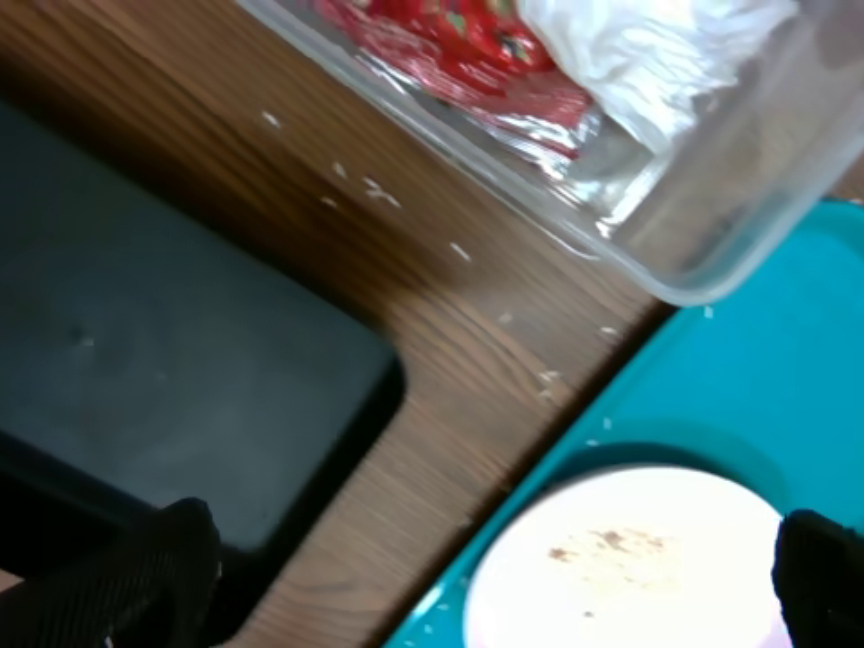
If someone pokes the right side of the crumpled tissues at x=668, y=53 from the camera's perspective, does it slide closer or farther with respect to the red wrapper at x=443, y=42?
Closer
If I tell someone standing where the camera is to look left of the red wrapper at x=443, y=42 to find the crumpled tissues at x=668, y=53, is that correct advice?
No
